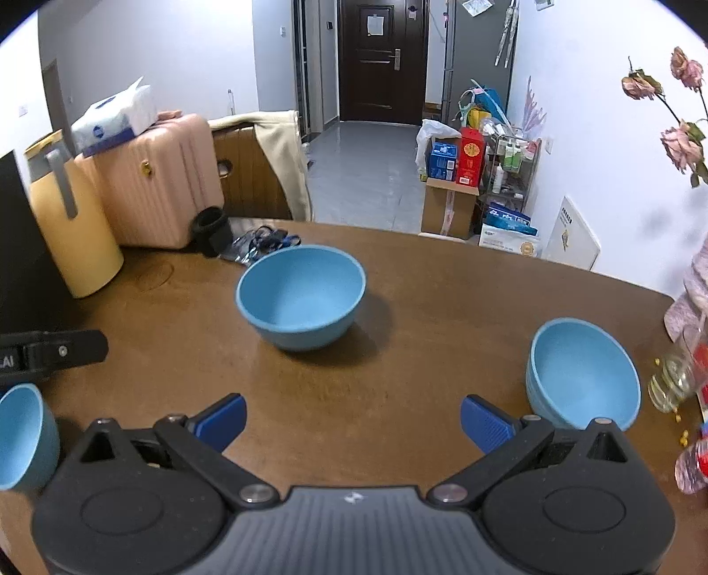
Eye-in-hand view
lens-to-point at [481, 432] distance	11.2 cm
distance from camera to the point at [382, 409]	35.1 cm
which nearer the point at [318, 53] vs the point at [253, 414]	The point at [253, 414]
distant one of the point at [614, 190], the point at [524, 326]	The point at [614, 190]
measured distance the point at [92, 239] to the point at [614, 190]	142.4 cm
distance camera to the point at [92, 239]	45.0 cm
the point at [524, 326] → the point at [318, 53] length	435.2 cm
